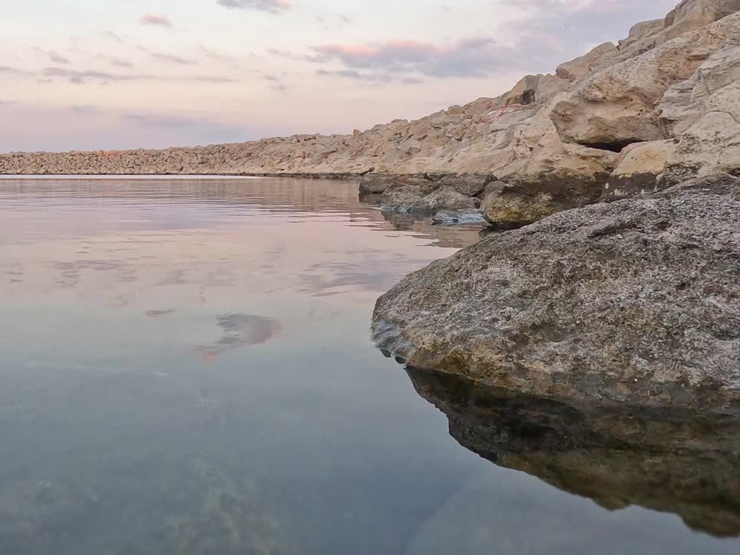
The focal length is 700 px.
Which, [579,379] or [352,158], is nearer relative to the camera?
[579,379]

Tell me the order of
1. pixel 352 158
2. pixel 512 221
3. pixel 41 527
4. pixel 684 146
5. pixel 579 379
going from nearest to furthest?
pixel 41 527
pixel 579 379
pixel 684 146
pixel 512 221
pixel 352 158

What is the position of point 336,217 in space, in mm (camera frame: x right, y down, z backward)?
(-586, -1045, -12186)

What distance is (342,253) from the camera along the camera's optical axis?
23.4 ft

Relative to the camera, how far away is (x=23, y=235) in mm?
8224

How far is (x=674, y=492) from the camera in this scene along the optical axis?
2.10 meters

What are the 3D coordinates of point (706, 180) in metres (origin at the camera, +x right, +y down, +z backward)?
(1.79, -0.52, -3.75)

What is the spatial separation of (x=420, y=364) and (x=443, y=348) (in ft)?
0.45

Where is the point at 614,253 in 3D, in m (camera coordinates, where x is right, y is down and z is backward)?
(1.15, -0.11, -3.32)

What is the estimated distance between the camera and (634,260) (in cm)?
325

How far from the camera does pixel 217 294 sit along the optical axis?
4.77 m

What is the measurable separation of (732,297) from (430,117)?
4391cm

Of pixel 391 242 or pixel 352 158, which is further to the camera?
pixel 352 158

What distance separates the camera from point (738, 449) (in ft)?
7.89

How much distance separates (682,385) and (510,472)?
3.24 feet

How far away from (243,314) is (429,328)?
1.28m

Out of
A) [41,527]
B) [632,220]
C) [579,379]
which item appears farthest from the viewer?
[632,220]

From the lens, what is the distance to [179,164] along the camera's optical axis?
3030 inches

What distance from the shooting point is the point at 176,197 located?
61.3 feet

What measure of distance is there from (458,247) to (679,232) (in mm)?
4605

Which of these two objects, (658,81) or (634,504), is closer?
(634,504)

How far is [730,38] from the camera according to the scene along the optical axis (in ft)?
24.2

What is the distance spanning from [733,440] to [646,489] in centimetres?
57
